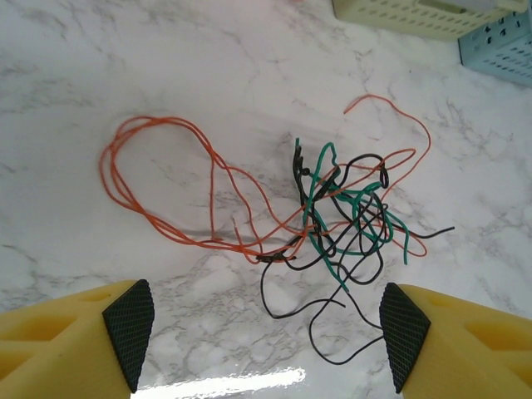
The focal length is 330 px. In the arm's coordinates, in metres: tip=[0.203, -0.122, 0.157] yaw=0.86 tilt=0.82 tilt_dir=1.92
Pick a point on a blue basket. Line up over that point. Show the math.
Blue basket: pixel (497, 49)
Going straight down, the gripper lands at: (169, 275)
Error right in the image ≈ 0.354 m
Error up in the image ≈ 0.260 m
Image right, in the arm's axes = (cos(yaw), sin(yaw)) = (cos(0.86), sin(0.86)) = (0.652, 0.758)
Image up, in the arm's axes = (-sin(yaw), cos(yaw)) = (-0.758, 0.652)
Move = error right · image right + error up · image up = 0.354 · (0.652, 0.758) + 0.260 · (-0.758, 0.652) = (0.034, 0.438) m
Goal = tip + move = (0.203, -0.122) + (0.034, 0.438) = (0.237, 0.316) m
Distance to move = √(0.034² + 0.438²) = 0.439 m
Lined up already (within 0.02 m)? 0.439 ≥ 0.02, so no
